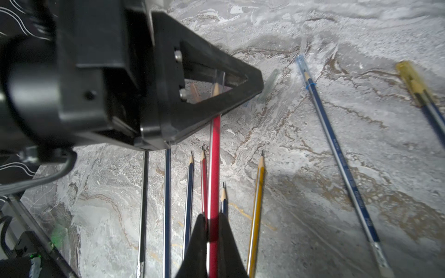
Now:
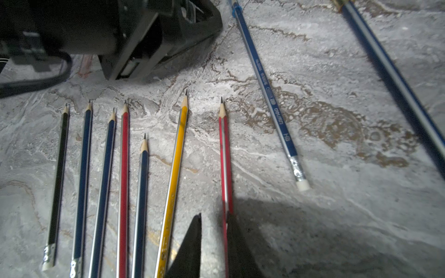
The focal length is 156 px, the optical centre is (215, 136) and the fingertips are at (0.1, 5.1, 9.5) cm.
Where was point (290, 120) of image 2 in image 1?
[368, 203]
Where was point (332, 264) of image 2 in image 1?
out of view
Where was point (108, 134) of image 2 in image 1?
[188, 175]
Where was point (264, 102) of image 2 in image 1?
[341, 179]
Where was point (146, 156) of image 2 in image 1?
[226, 204]
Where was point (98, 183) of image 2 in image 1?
[179, 217]
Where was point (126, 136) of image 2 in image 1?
[205, 180]
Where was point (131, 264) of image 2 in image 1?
out of view
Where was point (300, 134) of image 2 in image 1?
[380, 219]
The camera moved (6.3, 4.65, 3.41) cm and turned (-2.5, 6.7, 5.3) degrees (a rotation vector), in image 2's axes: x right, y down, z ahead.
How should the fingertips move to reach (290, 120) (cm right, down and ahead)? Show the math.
Match in image 1: (368, 203)
Lens distortion: small, but non-square pixels can throw off triangulation
Estimated depth ≈ 11.5 cm
Right of the camera = (x - centre x) · depth / focal length = (290 - 215) · 11.5 / 156 = 5.5 cm
Down from the camera = (y - centre y) · depth / focal length = (120 - 136) · 11.5 / 156 = -1.2 cm
From the fingertips = (right, down, depth) - fingertips = (5.5, -1.2, 11.5) - (0.1, 5.1, 9.5) = (5.4, -6.3, 2.0) cm
Between the fingers? no
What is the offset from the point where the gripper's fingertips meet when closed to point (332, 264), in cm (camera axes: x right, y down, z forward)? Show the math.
Match in image 1: out of view, so can't triangulate
Estimated depth ≈ 8.5 cm
Right of the camera ≈ 6.4 cm
Down from the camera ≈ 6.5 cm
From the fingertips = (right, down, depth) - fingertips = (6.4, 6.5, 8.5) - (0.1, 5.1, 9.5) = (6.3, 1.4, -1.0) cm
Between the fingers? no
